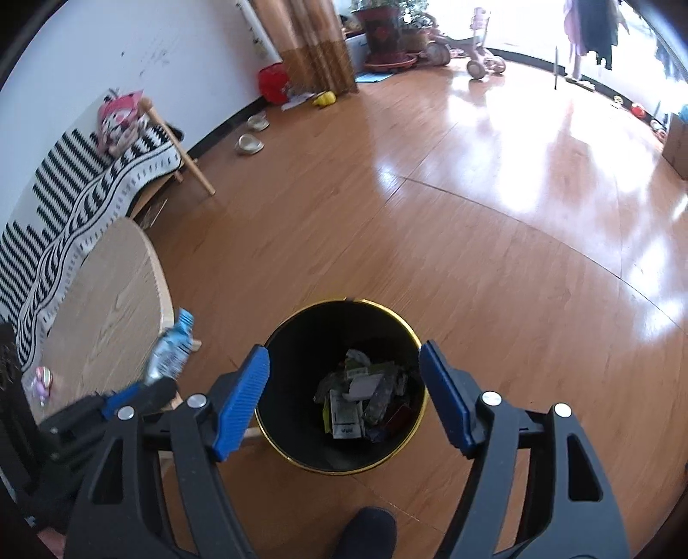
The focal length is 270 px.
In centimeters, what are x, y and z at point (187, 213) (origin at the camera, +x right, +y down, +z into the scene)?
(-81.5, -34.9, 115.4)

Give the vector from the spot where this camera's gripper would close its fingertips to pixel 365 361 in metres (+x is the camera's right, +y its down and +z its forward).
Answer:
(0.038, 0.120, 0.371)

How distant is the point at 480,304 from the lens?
1.854 feet

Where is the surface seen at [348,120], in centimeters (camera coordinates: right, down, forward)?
(1.9, -84.0, 118.8)

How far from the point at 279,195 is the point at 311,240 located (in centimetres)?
31.4

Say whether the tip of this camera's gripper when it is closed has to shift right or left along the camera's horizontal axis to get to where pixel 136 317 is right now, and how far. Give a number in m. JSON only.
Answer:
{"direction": "left", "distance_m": 0.224}

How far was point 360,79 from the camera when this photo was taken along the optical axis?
1521mm

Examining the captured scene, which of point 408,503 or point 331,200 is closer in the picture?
point 408,503

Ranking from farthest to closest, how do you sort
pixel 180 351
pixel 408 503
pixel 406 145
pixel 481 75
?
pixel 481 75 → pixel 406 145 → pixel 408 503 → pixel 180 351

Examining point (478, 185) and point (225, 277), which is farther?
point (225, 277)

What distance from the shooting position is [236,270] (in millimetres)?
832

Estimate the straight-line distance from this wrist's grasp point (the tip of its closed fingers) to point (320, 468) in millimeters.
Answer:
230

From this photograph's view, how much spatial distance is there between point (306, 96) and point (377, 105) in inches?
27.48

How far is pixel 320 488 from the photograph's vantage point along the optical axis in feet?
1.436

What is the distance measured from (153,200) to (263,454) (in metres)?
1.799

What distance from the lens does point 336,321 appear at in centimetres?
42.4

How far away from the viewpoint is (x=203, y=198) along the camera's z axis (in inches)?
46.49

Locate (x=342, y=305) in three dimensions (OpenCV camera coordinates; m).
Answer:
(-0.003, 0.034, 0.380)

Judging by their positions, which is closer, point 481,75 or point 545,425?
point 545,425

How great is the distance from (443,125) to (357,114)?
477 millimetres

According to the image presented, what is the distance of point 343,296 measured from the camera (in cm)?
67.6

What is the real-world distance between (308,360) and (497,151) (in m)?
1.000

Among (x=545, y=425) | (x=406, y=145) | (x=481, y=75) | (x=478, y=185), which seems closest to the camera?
(x=545, y=425)

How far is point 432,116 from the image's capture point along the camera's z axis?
104.1 centimetres

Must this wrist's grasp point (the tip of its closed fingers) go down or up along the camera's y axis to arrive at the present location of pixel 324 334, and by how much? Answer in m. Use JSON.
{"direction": "down", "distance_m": 0.056}

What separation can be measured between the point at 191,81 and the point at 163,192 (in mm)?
850

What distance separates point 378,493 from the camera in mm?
409
